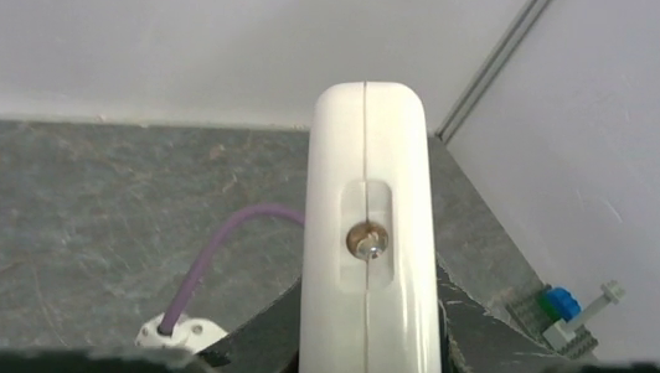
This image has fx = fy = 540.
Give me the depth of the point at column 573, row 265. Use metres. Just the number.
0.896

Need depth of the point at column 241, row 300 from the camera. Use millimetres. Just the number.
645

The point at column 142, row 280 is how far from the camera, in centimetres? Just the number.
61.4

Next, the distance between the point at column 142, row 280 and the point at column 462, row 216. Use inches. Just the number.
22.0

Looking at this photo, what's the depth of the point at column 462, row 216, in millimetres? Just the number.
946

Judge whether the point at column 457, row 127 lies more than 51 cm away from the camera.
Yes.

